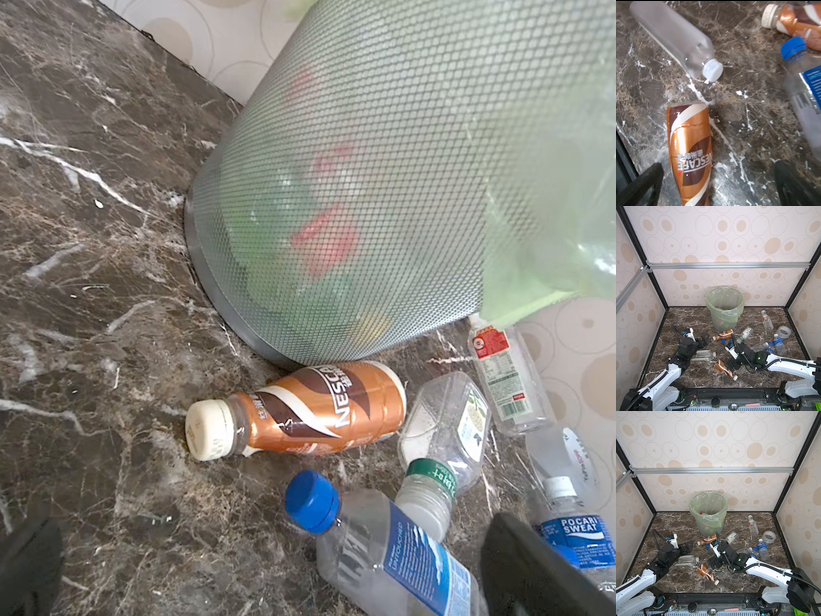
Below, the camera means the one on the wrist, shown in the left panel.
Question: Where is the blue-capped bottle seen at [390, 566] left-right relative to the gripper fingers, and how far in cm? Use a full sentence.
Answer: To be in line with the blue-capped bottle seen at [390, 566], the fingertips should slide 7.5 centimeters to the right.

Question: Robot self-check: advance 5 centimeters in gripper direction; still short of the blue-capped bottle seen at [390, 566]?
Answer: Yes.

Question: Measure how far the blue-capped bottle seen at [390, 566] sits above or below the gripper's centerline in the wrist view. In cm, please. Use a full sentence.
Answer: The TCP, moving up or down in the tool frame to center on the blue-capped bottle seen at [390, 566], needs to go 16.1 centimeters down.

